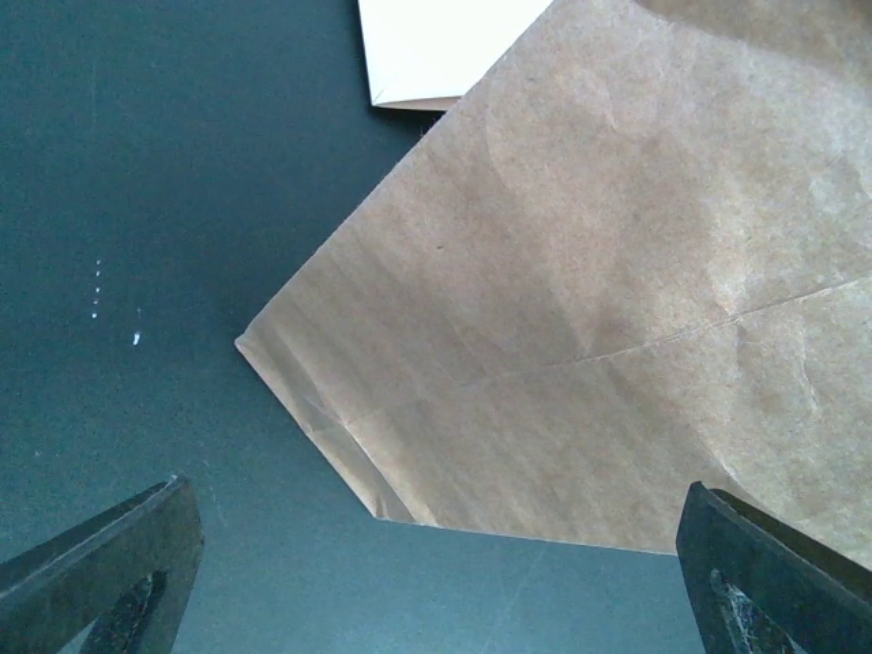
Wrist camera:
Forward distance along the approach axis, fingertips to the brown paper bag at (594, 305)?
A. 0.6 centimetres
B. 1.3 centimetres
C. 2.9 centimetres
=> C. 2.9 centimetres
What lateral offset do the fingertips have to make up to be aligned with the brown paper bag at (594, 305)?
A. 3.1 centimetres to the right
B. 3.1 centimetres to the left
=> A. 3.1 centimetres to the right
